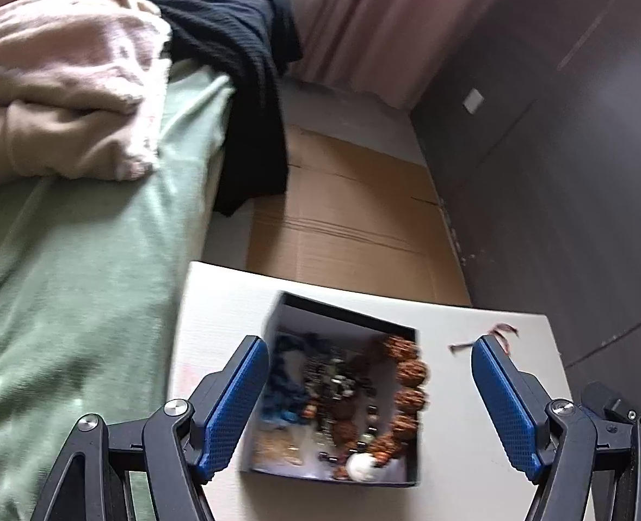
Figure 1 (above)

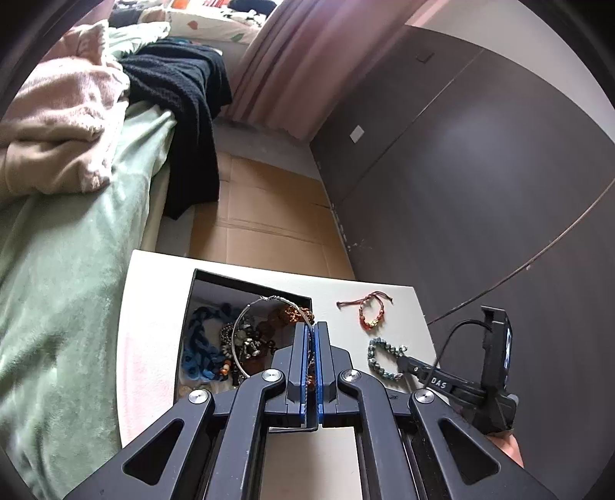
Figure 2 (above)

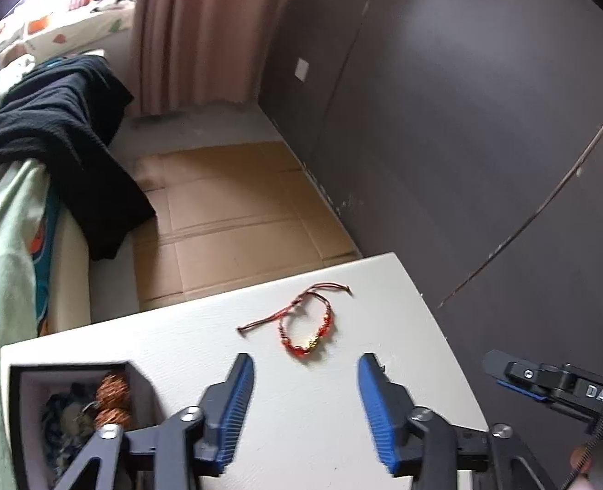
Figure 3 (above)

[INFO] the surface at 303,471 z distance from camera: 6.2 inches
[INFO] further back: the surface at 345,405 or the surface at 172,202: The surface at 172,202
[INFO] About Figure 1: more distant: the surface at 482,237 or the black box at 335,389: The surface at 482,237
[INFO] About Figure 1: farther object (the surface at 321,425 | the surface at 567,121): The surface at 567,121
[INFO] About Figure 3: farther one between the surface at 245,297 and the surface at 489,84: The surface at 489,84
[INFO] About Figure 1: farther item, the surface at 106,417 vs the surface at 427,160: The surface at 427,160
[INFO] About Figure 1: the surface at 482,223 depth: 39.3 inches
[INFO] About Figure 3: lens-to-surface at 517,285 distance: 17.7 inches
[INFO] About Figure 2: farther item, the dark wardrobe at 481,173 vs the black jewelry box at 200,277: The dark wardrobe
